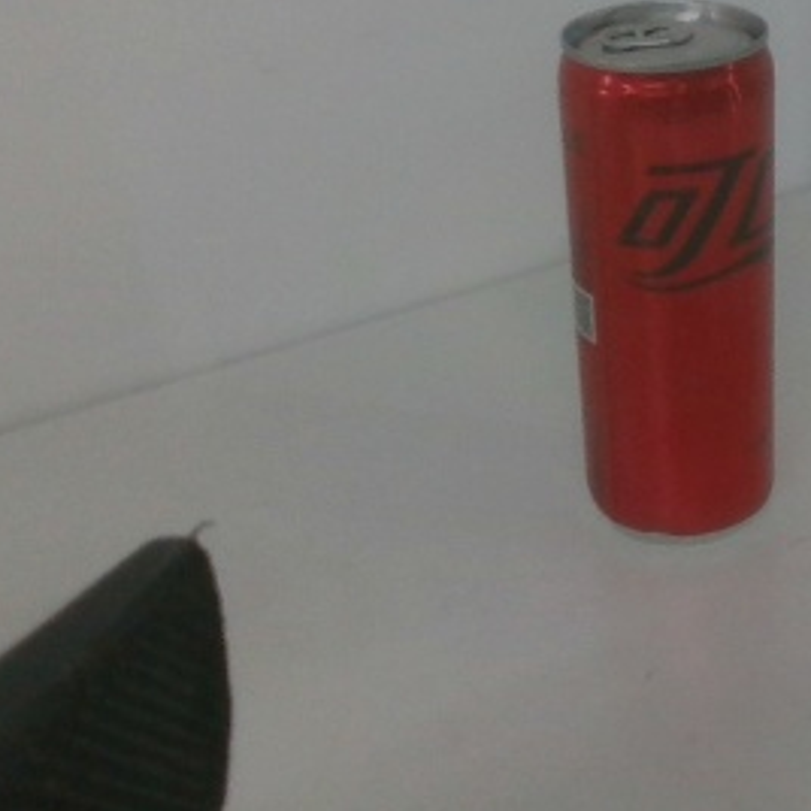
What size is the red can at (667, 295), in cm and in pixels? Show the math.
Physical span ≈ 14.8 cm
Edge pixels: (667, 1), (667, 534)
Span in pixels = 534 - 1 = 533 px
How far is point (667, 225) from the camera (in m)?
0.342
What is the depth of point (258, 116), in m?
0.492
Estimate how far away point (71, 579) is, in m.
0.405
